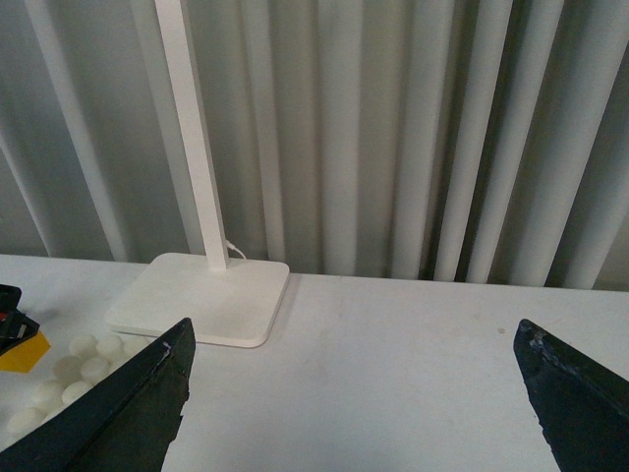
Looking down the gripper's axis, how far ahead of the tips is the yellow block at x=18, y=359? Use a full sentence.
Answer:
To be level with the yellow block at x=18, y=359, the gripper must still advance 19.1 centimeters.
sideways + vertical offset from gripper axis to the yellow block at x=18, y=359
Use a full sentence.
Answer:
Aligning the claw with the yellow block at x=18, y=359 in the end effector's frame takes 29.6 centimeters left and 21.8 centimeters down.
